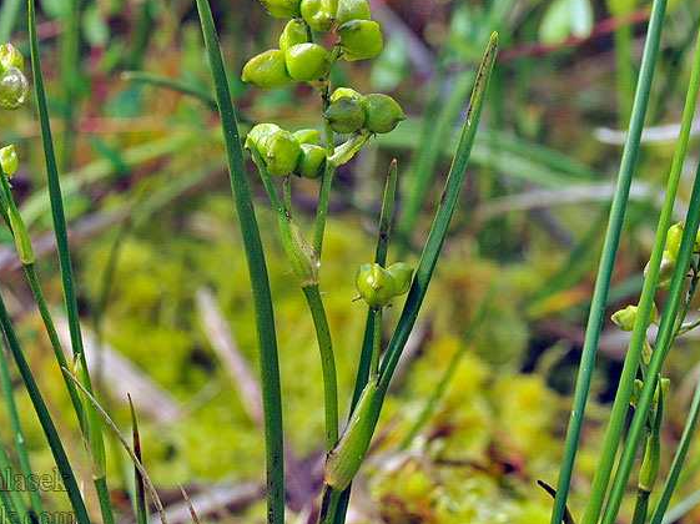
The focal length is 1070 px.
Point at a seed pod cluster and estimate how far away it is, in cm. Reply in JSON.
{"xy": [308, 19], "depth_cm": 13.6}
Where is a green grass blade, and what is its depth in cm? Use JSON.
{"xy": [51, 176], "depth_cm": 14.4}
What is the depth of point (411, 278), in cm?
14.4
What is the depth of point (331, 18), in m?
0.135
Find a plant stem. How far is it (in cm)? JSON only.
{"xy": [326, 363], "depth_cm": 14.0}
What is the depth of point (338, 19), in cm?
13.7
